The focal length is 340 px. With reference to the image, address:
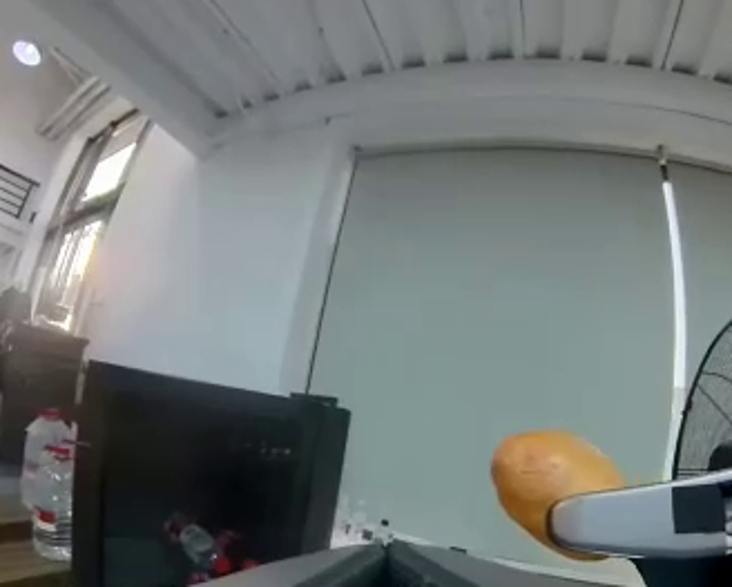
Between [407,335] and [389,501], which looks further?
[407,335]

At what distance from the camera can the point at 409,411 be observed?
1596 millimetres

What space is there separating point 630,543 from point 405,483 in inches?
63.18

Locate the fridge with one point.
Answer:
(208, 485)

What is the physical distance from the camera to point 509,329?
62.01 inches

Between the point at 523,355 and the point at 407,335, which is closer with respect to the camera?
the point at 523,355

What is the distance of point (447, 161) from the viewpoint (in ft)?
6.892

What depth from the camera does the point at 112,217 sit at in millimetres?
3230

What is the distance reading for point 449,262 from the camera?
1.829 m

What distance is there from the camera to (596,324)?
1.429 metres

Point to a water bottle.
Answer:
(52,485)

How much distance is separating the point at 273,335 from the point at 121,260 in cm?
210.4

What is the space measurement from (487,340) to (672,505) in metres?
1.590

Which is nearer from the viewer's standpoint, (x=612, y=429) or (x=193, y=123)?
(x=612, y=429)

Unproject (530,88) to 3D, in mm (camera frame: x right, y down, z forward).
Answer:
(875, -1190, 1730)

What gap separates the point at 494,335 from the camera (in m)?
1.591

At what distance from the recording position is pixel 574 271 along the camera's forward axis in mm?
1567

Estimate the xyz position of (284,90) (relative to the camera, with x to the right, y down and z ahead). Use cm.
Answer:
(-58.5, -148.8, 238.8)

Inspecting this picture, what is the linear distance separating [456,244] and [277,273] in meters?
0.997
